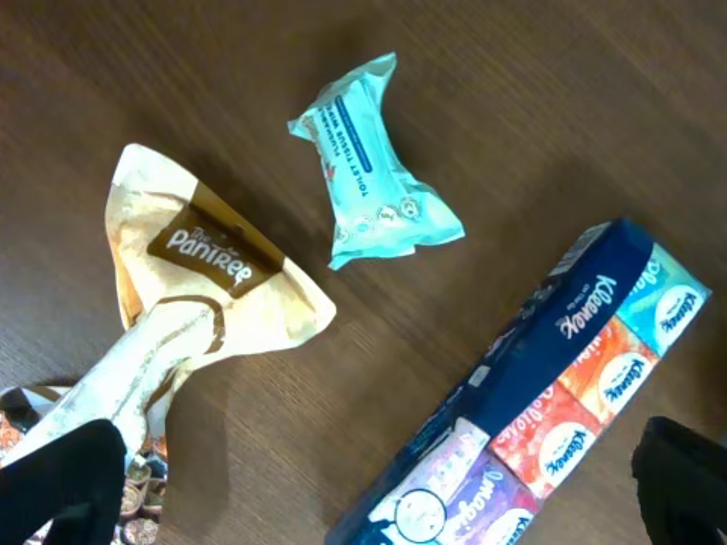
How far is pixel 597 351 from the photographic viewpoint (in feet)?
0.90

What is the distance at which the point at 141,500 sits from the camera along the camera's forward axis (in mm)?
277

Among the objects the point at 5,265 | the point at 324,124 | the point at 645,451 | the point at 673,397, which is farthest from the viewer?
the point at 673,397

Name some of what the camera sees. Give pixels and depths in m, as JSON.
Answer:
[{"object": "teal wipes packet", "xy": [373, 164], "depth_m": 0.282}, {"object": "beige snack bag", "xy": [187, 295], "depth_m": 0.269}]

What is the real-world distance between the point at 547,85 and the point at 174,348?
12.03 inches

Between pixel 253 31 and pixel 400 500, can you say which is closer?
pixel 400 500

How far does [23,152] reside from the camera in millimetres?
319

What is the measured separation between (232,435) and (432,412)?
12.7 centimetres

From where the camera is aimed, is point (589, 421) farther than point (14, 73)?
No

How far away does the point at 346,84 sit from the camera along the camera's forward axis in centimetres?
29.0

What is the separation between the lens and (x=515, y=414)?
26.5cm

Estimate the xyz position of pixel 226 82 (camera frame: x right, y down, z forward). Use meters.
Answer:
(-0.091, -0.126, 0.333)

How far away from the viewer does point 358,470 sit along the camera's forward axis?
1.029 feet

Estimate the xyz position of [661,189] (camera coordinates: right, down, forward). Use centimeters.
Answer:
(22.1, -6.1, 34.8)

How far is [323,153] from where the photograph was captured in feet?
0.96

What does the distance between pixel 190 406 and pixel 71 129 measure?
0.624 ft

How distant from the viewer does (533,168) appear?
1.124 ft

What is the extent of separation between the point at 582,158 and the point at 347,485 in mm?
278
